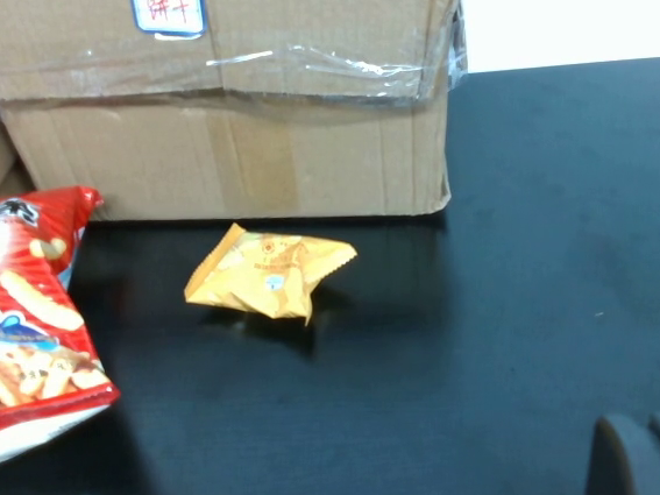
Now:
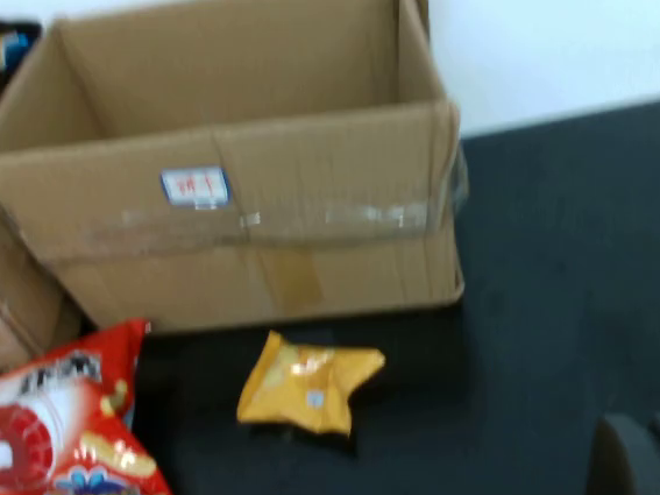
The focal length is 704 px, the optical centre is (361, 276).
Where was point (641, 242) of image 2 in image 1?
[644, 178]
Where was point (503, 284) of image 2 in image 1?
[493, 204]
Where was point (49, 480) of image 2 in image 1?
out of view
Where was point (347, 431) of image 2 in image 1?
[306, 318]
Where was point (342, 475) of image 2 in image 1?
[296, 363]
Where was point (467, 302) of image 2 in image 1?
[451, 216]
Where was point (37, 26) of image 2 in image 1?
out of view
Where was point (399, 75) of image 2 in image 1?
out of view
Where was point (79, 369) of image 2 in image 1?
[13, 211]
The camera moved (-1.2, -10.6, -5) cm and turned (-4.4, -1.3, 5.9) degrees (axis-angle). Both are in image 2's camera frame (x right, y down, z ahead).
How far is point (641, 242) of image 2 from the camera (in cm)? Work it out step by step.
Match in image 1: (644, 178)
Lens distortion: small
Without the rotation = (644, 178) rotated by (4.4, 1.3, -5.9) degrees = (653, 91)
Disparity in y = 91 - 242 = -151 px
Pixels from centre = 91 - 276 = -185 px
Depth = (focal length · move down - pixels from centre · move ahead) / disparity = (704 · (-10.6) - (-185) · (-5)) / (-151) = (-7462.4 - 925) / (-151) = -8387.4 / (-151) = 55.5 cm
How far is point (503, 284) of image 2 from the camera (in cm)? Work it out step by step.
Match in image 1: (493, 204)
Lens distortion: small
Without the rotation = (493, 204) rotated by (4.4, 1.3, -5.9) degrees = (500, 134)
Disparity in y = 134 - 284 = -150 px
Pixels from centre = 134 - 276 = -142 px
Depth = (focal length · move down - pixels from centre · move ahead) / disparity = (704 · (-10.6) - (-142) · (-5)) / (-150) = (-7462.4 - 710) / (-150) = -8172.4 / (-150) = 54.5 cm
